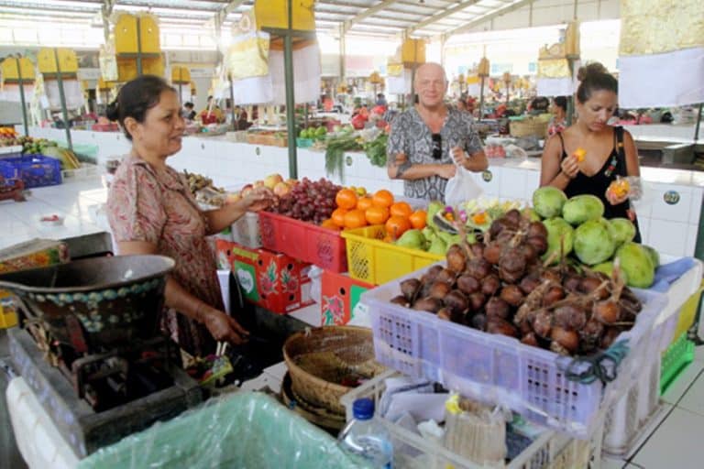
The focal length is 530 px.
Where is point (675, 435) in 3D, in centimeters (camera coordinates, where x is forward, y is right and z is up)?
(168, 103, -64)

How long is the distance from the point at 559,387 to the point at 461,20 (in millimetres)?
26437

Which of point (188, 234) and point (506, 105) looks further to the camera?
point (506, 105)

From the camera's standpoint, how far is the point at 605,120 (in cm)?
238

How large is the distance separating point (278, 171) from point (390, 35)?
68.3ft

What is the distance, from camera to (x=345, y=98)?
22.4m

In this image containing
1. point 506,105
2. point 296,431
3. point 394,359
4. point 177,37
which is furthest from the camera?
point 177,37

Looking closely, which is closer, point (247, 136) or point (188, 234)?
point (188, 234)

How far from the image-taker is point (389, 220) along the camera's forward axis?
106 inches

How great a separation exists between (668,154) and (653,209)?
2.18 m

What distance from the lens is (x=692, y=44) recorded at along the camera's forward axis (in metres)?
2.10

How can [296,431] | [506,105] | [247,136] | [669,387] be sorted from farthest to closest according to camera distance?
1. [506,105]
2. [247,136]
3. [669,387]
4. [296,431]

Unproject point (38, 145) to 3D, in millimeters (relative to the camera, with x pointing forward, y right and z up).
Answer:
(8461, -5056, 1439)

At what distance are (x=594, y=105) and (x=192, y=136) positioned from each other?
748cm

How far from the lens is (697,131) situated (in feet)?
19.8

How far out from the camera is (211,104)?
12.8 m

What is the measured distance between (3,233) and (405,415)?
14.6 ft

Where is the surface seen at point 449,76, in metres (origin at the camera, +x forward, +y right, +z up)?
(27.05, 5.03, 8.14)

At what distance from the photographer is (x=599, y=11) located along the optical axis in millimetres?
21406

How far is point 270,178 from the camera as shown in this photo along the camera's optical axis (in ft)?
12.3

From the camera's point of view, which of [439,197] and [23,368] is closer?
[23,368]

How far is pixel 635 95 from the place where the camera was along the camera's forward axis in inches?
89.4

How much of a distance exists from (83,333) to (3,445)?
3.54 ft
